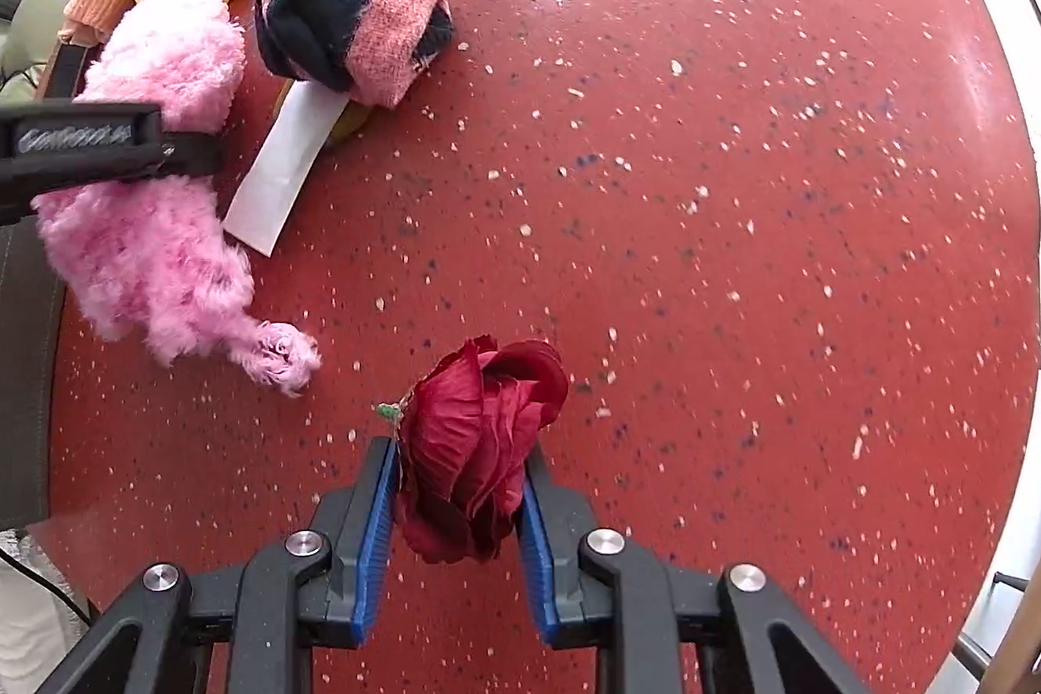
1. If both were identical tools, which would look smaller to this wrist camera, the red fabric rose at (x=480, y=447) or the white paper strip?
the white paper strip
2. If the photo were read like a map with north at the top, which of the red fabric rose at (x=480, y=447) or the white paper strip would be further south?
the red fabric rose
3. Using only one horizontal arrow key, which one, right or left, walks a crosshair from the white paper strip onto the red fabric rose at (x=480, y=447)?
right
4. Would it be false to say the red fabric rose at (x=480, y=447) is to the right of the white paper strip from the camera's view?
no
5. Using top-left origin pixel coordinates, which of the red fabric rose at (x=480, y=447) or the white paper strip has the maximum vertical coordinate?
the red fabric rose
